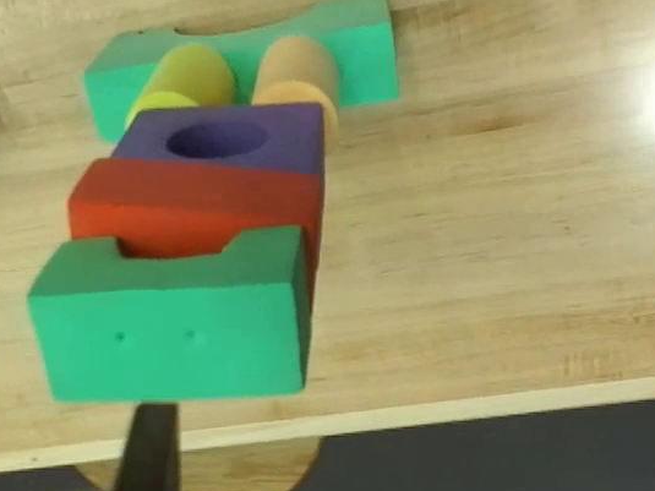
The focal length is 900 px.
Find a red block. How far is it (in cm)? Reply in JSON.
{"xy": [176, 207], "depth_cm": 27.1}
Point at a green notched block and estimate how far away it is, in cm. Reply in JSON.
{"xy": [176, 329], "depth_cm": 24.9}
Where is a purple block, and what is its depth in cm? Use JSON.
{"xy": [263, 136], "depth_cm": 33.9}
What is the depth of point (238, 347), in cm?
25.0
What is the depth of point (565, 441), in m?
1.794
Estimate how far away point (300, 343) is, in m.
0.249
